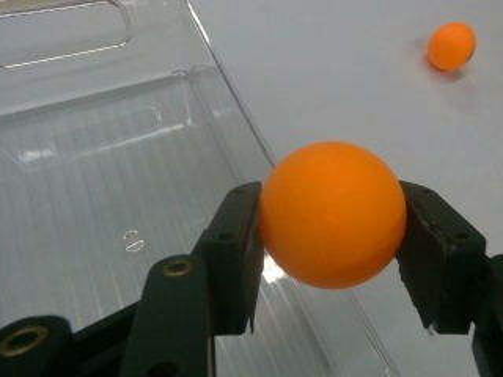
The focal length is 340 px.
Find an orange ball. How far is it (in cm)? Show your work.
Position in the image: (451, 46)
Endpoints: (428, 46), (475, 46)
Apparent span = 475 - 428 = 47 px
Actual span: about 3.8 cm
Depth = focal length * actual span / apparent span = 340 * 3.8 / 47 = 27.5 cm
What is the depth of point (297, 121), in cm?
26.6
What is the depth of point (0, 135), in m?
0.225
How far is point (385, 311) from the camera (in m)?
0.208
